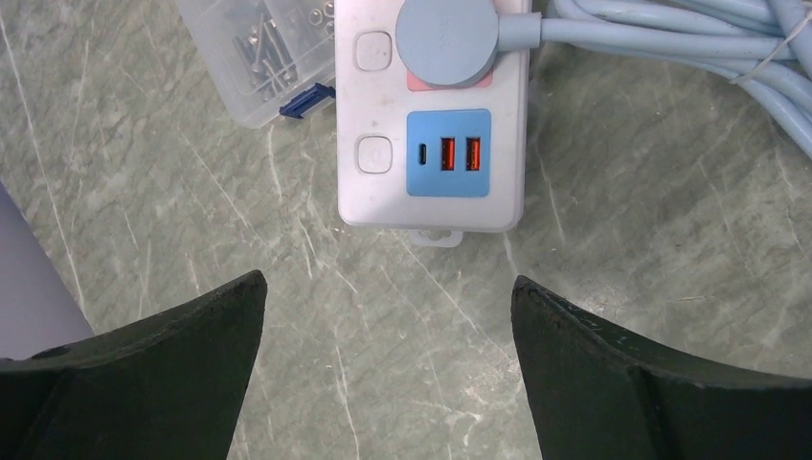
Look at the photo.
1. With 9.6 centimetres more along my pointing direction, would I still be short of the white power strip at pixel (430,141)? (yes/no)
no
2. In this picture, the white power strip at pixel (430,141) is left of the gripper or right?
Aligning the TCP with the white power strip at pixel (430,141) requires a shift to the right.
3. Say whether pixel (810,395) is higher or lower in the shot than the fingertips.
In the shot, pixel (810,395) appears lower than the fingertips.
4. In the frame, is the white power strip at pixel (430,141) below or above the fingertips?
The white power strip at pixel (430,141) appears above the fingertips in the frame.
